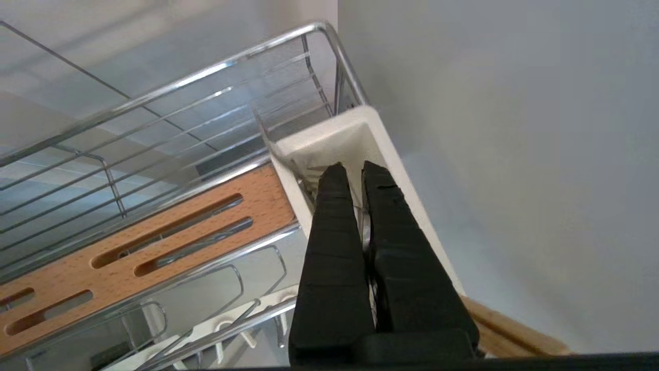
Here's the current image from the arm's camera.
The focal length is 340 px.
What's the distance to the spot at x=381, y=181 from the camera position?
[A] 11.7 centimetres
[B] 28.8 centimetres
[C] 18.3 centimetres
[A]
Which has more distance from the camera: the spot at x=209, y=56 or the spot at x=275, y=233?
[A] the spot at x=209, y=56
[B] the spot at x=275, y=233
[A]
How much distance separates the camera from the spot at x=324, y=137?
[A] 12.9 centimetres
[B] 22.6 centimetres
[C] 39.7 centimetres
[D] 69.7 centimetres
[B]
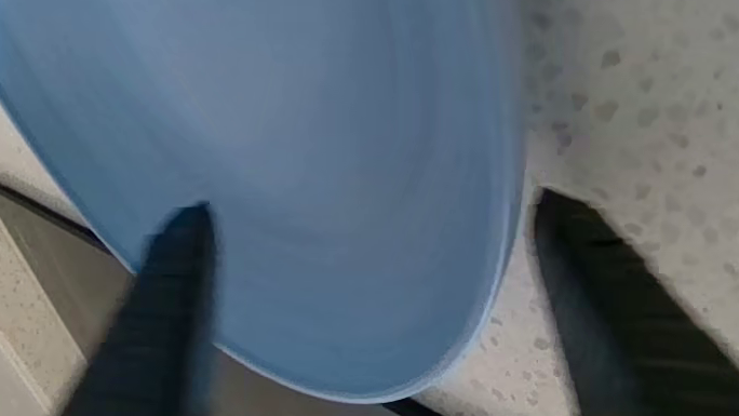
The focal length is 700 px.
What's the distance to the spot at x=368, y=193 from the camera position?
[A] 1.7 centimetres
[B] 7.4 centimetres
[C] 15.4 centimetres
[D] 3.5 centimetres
[C]
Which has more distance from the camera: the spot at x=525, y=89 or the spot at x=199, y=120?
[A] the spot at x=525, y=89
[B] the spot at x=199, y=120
[B]
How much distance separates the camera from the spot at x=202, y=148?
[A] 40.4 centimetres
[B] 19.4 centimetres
[B]
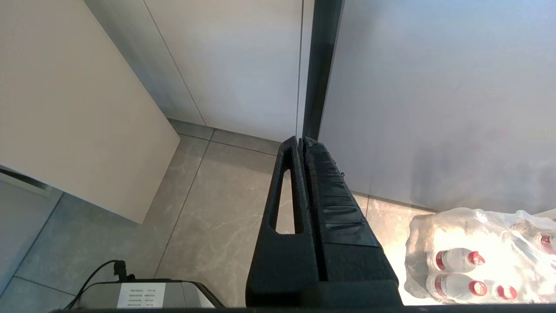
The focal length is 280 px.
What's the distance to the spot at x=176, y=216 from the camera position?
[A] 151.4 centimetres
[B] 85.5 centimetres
[B]
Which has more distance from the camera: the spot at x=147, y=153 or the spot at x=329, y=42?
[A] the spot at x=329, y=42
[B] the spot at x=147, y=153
[B]
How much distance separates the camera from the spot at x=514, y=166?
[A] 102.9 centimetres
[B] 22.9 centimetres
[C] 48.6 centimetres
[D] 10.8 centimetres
[C]
